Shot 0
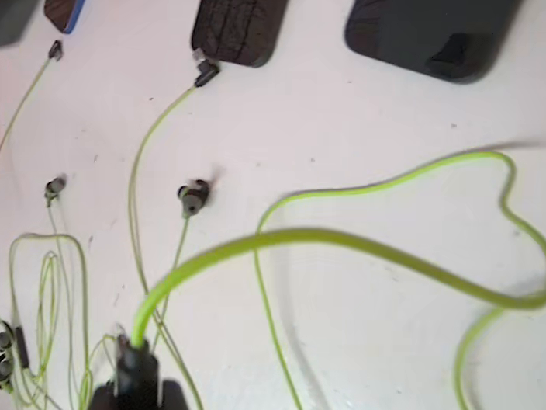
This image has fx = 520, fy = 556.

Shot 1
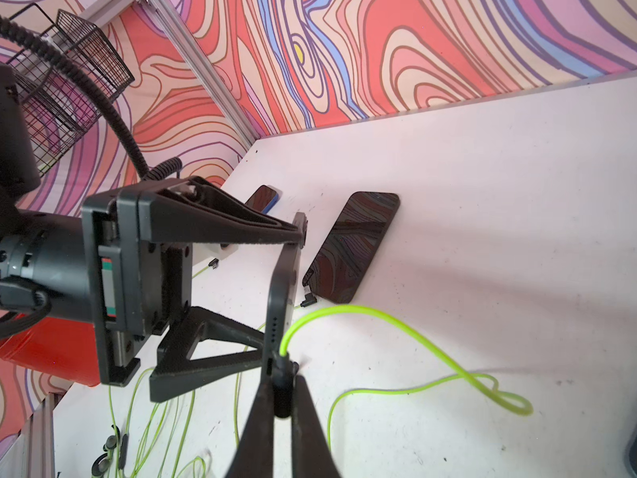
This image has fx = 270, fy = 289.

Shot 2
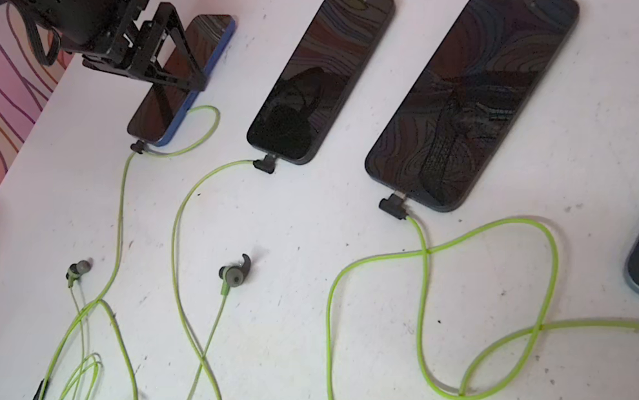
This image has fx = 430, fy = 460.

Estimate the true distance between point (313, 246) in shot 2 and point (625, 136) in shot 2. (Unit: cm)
Roughly 18.9 cm
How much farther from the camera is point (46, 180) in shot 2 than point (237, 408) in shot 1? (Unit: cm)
21.0 cm
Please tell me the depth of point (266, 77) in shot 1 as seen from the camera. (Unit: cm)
Roughly 59.3 cm
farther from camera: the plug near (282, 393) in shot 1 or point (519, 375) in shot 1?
Point (519, 375) in shot 1
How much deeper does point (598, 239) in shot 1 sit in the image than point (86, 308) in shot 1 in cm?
Roughly 10.6 cm
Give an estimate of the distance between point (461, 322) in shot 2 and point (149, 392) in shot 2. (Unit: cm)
Roughly 22.7 cm
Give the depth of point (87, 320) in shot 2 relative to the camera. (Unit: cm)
Roughly 36.7 cm
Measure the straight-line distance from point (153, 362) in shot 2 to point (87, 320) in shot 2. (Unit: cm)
Roughly 9.5 cm
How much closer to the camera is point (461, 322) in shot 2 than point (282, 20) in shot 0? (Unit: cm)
7.0 cm
